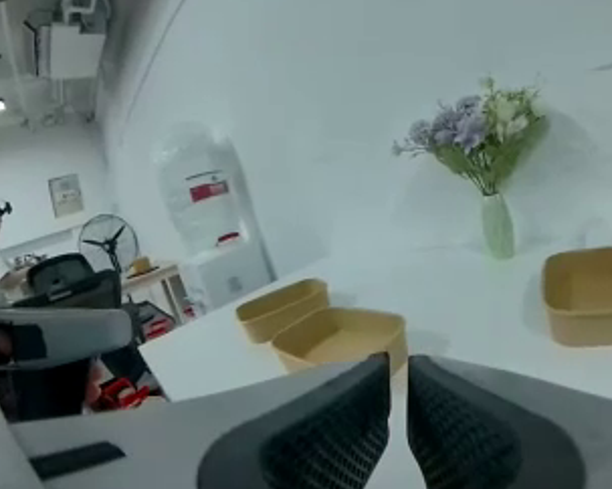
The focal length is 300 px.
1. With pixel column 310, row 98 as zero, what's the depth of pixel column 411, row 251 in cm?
roughly -12.7 centimetres
